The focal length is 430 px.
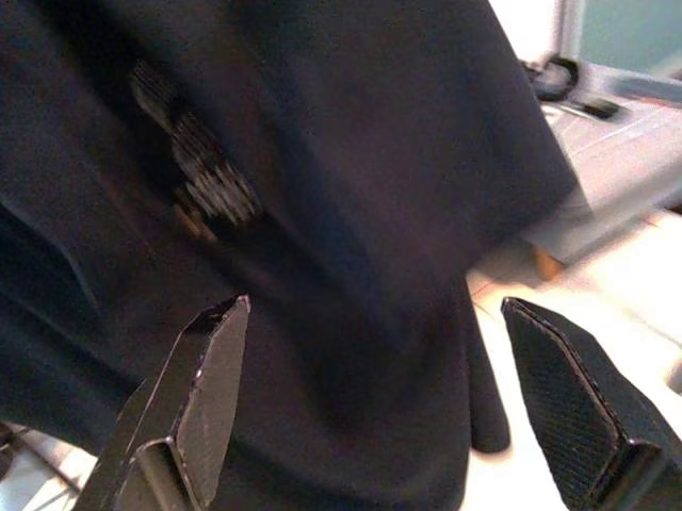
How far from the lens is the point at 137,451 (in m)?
0.065

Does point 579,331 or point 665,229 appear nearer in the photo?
point 579,331

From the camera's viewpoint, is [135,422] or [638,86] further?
[638,86]

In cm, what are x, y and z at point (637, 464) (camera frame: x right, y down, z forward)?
(4.7, 3.4, 6.8)

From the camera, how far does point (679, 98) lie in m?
0.890

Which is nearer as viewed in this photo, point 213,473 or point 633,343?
point 213,473

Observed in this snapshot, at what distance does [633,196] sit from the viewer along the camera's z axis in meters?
0.858

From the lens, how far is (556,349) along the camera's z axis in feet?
0.284

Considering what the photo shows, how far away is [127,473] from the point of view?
63 mm

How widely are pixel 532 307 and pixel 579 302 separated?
97.3 cm

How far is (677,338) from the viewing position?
0.862 m

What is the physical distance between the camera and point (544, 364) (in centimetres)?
9.1

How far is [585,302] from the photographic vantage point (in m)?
0.941

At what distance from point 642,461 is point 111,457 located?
0.082 m

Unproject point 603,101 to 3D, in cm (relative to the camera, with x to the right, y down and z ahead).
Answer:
(56.4, -31.9, 91.9)

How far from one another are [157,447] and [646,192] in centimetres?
104.1

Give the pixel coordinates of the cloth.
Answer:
(319, 160)
